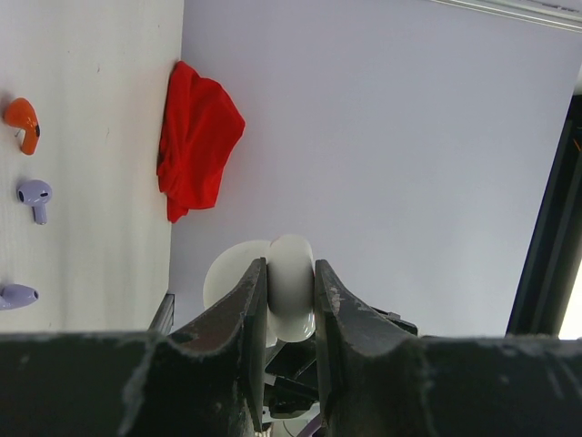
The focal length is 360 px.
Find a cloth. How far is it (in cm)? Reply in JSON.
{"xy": [203, 127], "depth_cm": 63.3}
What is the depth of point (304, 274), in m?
0.14
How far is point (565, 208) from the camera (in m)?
2.02
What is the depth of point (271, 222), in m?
0.81
